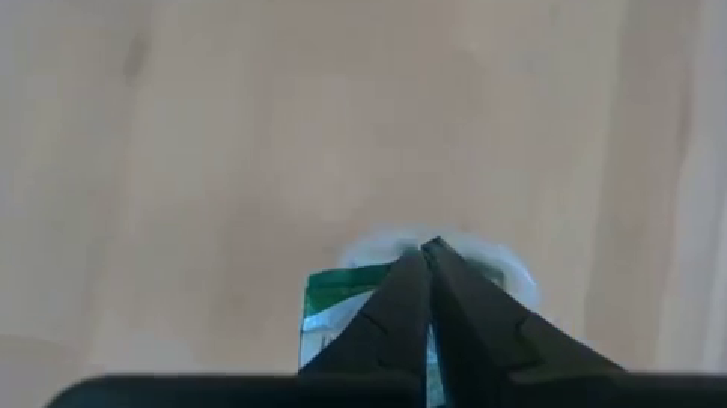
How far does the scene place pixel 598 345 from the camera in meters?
0.26

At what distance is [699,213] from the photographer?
274 millimetres

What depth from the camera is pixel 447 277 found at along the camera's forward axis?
3.44 inches

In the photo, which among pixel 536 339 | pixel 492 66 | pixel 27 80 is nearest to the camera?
pixel 536 339

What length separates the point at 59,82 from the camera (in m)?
0.20

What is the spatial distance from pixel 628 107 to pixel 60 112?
27.9 cm

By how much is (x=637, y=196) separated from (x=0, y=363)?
1.030 feet

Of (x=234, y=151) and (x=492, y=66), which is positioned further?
(x=492, y=66)

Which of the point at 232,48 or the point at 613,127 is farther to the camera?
the point at 613,127

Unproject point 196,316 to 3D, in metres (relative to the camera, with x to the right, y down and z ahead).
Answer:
(-0.073, 0.050, 0.213)

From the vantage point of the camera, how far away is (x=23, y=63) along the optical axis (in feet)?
0.64

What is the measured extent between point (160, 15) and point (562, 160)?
206 mm

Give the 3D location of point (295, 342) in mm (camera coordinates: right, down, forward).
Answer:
(-31, 64, 223)

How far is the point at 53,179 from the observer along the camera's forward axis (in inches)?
7.85

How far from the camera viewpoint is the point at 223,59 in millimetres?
214

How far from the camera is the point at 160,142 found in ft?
0.69

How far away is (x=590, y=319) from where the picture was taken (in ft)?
0.85

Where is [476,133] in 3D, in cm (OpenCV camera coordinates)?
(5.7, -3.6, 24.2)

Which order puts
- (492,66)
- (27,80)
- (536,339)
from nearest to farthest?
1. (536,339)
2. (27,80)
3. (492,66)

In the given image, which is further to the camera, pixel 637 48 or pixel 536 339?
pixel 637 48

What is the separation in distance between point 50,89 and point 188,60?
5.6 centimetres

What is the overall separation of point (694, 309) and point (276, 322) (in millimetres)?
237

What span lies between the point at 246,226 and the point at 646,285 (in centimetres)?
21.9
